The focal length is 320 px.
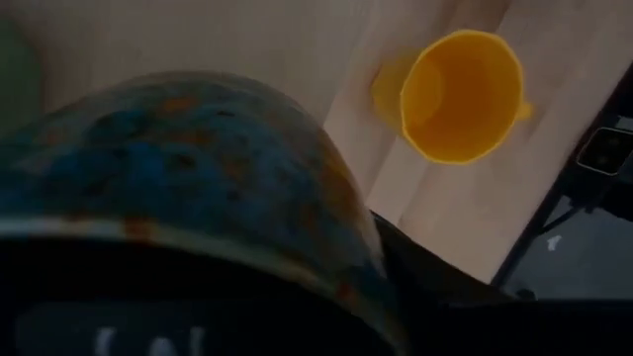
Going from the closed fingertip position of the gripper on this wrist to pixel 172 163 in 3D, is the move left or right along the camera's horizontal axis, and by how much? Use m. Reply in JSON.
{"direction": "left", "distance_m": 0.037}

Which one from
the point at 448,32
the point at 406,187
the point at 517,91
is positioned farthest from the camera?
the point at 406,187

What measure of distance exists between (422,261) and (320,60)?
107 mm

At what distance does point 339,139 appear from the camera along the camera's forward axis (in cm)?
31.3

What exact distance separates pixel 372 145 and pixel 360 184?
0.136 ft

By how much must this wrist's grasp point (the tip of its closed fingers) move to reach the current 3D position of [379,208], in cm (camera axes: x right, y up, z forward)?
(5.4, -1.0, 23.2)

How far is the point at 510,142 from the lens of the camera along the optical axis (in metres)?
0.336

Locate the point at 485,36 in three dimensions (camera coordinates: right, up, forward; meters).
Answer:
(0.105, 0.092, 0.201)

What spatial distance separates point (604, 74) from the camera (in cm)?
32.3

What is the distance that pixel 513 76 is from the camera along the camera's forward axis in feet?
0.713

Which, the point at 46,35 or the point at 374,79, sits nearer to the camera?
the point at 46,35

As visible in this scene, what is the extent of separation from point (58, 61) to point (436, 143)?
0.240m

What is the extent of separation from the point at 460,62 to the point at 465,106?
0.121 ft

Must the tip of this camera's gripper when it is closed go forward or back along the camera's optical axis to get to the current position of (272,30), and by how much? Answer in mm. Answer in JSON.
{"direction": "forward", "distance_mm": 31}

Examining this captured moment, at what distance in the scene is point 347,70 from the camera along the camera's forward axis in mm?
151

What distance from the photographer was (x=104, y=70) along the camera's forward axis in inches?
5.41

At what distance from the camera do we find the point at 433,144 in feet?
0.838

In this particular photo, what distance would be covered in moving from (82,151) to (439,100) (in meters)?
0.301

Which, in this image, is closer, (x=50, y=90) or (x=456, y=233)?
(x=50, y=90)

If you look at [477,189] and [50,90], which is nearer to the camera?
[50,90]

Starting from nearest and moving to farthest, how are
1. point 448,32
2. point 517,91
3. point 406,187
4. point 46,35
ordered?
point 46,35, point 517,91, point 448,32, point 406,187

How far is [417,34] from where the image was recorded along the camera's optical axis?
0.289 m

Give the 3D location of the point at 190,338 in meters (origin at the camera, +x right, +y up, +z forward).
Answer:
(-0.014, -0.017, 0.035)

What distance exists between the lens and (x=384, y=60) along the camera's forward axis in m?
0.294

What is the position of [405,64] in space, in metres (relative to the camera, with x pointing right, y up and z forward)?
(0.063, 0.084, 0.232)

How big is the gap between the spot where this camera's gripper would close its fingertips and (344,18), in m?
0.098

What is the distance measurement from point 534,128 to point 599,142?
0.064 m
